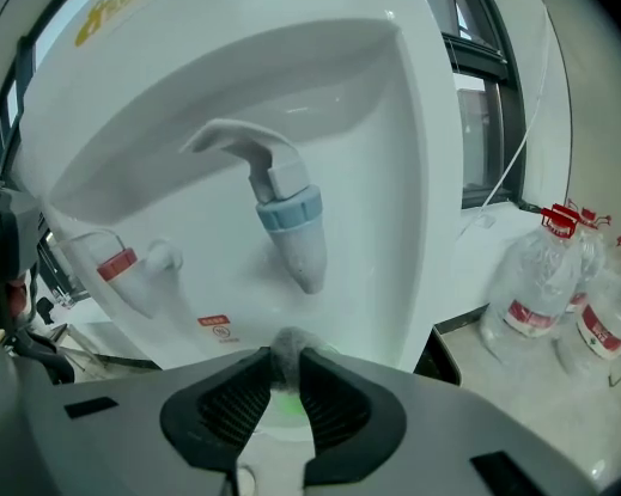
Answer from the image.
Which of the two, pixel (x=248, y=366) or pixel (x=171, y=374), is further from the camera? Answer in a sentence. -> Looking at pixel (x=248, y=366) and pixel (x=171, y=374), the one further back is pixel (x=248, y=366).
Estimate, in the real 3D scene, the distance from pixel (x=230, y=257) to pixel (x=171, y=374). (Unit: centimeters) Answer in a sentence. -> Measured point to point, pixel (x=230, y=257) and pixel (x=171, y=374) are 9.0 cm apart.
How much distance separates the camera from pixel (x=236, y=264) (centimeters)? Answer in a sentence. -> The distance from the camera to pixel (x=236, y=264) comes out to 13.0 cm.
How far back from the lens is pixel (x=242, y=261) (centimeters)? Tell me briefly. -> Pixel (x=242, y=261) sits 13.0 cm from the camera.
distance pixel (x=236, y=264) and pixel (x=242, y=261)
(Unit: centimeters) Tell me briefly. -> The Euclidean distance from pixel (x=236, y=264) to pixel (x=242, y=261) measures 0.6 cm.
Measure how far pixel (x=248, y=366) and pixel (x=165, y=218) are from each other. (Unit: centimeters) Answer in a sentence. -> Measured in 3D, the distance from pixel (x=248, y=366) to pixel (x=165, y=218) is 12.2 cm.
From this vantage point, how far off is pixel (x=230, y=251) (centimeters)? Answer in a sentence. -> From where the picture was taken, pixel (x=230, y=251) is about 12.6 cm away.
What distance is pixel (x=230, y=257) from the camera at (centimeters)? Tell me briefly. -> The distance from the camera to pixel (x=230, y=257) is 12.8 cm.
